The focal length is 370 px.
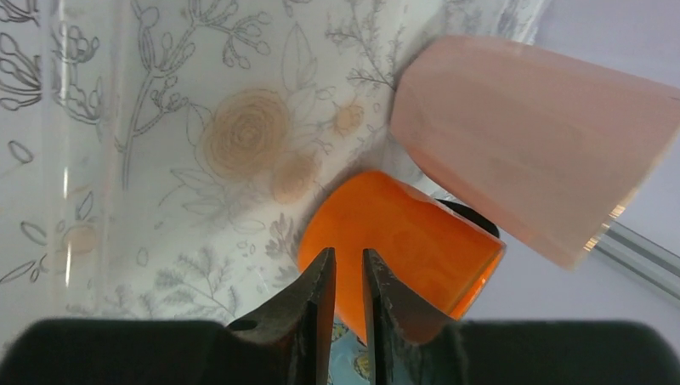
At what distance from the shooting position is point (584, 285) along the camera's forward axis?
0.380m

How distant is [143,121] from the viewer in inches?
4.38

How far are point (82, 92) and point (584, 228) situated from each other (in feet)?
0.537

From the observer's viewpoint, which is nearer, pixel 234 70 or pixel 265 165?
pixel 234 70

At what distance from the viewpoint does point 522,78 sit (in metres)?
0.149

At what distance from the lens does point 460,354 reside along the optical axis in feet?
0.114

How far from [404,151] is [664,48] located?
182mm

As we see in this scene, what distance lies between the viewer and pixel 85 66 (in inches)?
3.66

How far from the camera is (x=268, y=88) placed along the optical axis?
137 millimetres

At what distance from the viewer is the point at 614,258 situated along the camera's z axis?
0.371 m

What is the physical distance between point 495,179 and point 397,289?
8.7 centimetres

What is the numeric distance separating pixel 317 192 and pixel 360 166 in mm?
32

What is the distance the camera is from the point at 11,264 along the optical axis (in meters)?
0.108

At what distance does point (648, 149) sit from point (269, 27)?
132mm

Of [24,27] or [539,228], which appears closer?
[24,27]

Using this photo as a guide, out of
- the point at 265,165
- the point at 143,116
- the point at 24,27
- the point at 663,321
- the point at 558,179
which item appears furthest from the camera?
the point at 663,321

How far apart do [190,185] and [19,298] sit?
6.2cm

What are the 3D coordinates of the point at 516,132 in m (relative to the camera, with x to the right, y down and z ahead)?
(0.070, -0.024, 0.143)

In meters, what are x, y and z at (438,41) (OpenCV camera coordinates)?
(0.049, -0.076, 0.183)

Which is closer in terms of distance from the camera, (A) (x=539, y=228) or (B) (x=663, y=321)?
(A) (x=539, y=228)

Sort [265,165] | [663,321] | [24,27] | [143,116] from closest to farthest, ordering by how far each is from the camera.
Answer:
[24,27], [143,116], [265,165], [663,321]

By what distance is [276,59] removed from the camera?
13.2 cm

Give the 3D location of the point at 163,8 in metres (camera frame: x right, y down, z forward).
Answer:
(-0.046, -0.049, 0.098)
